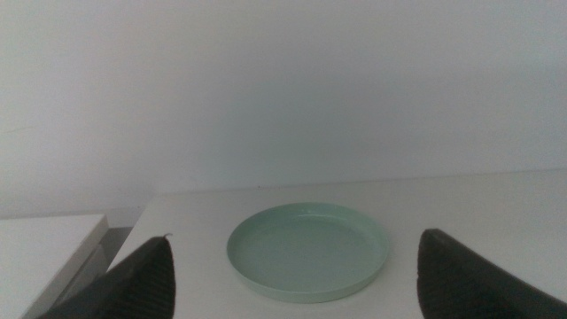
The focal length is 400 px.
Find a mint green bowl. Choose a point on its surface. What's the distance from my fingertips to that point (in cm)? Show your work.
Where the fingertips would meet: pixel (300, 257), depth ≈ 11.9 cm
Mint green bowl: pixel (307, 247), depth ≈ 47.8 cm
Ahead = object depth − fingertip depth = 47.8 − 11.9 = 35.9 cm
Right of the fingertips ≈ 2.0 cm
Down from the fingertips ≈ 7.4 cm
Total distance = √(ahead² + right² + down²) = √(35.9² + 2.0² + 7.4²) = 36.7 cm
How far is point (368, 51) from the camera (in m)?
0.578
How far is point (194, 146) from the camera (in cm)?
62.4
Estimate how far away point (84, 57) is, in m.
0.566
